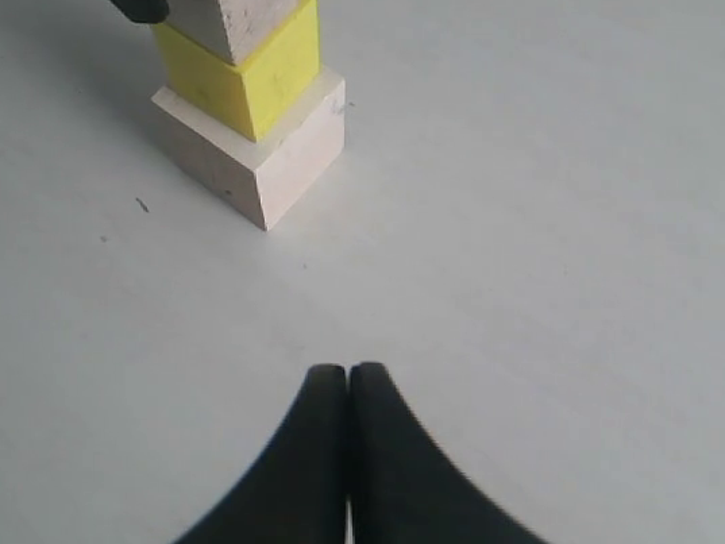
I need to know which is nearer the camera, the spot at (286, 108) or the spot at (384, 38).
The spot at (286, 108), by the look of it.
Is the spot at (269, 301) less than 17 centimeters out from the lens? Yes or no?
No.
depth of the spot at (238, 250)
That's 42.2 centimeters.
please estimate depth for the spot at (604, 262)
The camera is 43.0 centimeters from the spot at (604, 262).
